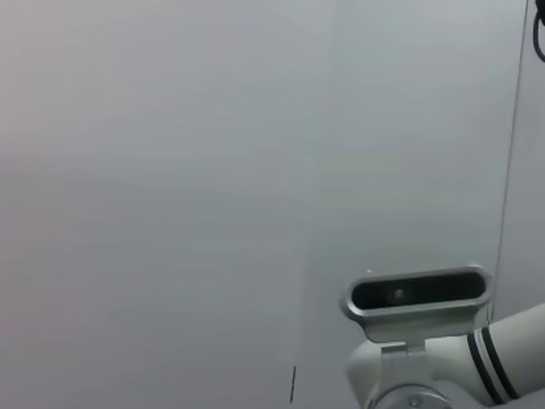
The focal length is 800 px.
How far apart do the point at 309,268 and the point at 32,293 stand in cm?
29.9

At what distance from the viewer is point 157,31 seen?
0.888 meters

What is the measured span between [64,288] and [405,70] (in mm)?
447

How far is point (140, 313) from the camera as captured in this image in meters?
0.884

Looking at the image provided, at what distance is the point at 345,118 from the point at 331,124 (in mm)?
17

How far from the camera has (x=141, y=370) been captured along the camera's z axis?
0.883 metres

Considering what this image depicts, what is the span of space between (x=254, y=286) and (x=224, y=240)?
6.1 cm

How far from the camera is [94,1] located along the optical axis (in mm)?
884

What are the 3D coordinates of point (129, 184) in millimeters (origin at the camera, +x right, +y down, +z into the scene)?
(-155, -22, 884)

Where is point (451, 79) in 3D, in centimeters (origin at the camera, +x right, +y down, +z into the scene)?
(20.5, -14.3, 91.3)

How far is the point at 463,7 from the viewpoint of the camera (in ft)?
3.000

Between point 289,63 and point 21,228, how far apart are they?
34.0 cm

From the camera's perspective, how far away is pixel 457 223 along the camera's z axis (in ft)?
2.989

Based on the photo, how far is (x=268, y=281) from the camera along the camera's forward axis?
89.4 cm

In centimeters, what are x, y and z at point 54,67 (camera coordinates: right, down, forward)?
(-23.2, -14.6, 88.0)

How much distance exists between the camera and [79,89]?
2.892 feet

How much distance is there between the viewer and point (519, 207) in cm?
91.6

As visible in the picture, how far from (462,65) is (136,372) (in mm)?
501
